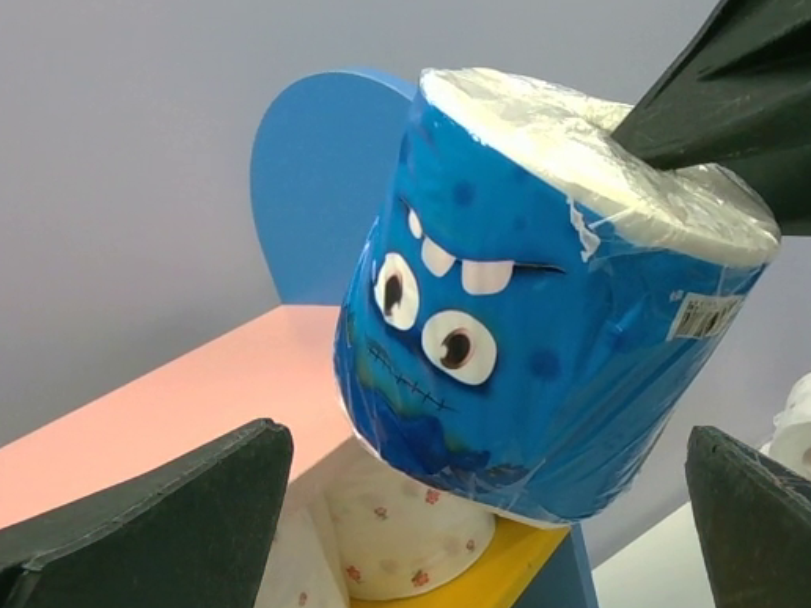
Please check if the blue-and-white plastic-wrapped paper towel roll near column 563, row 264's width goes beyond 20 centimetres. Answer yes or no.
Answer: No
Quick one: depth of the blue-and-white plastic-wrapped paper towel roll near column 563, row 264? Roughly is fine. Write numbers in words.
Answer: Sixteen centimetres
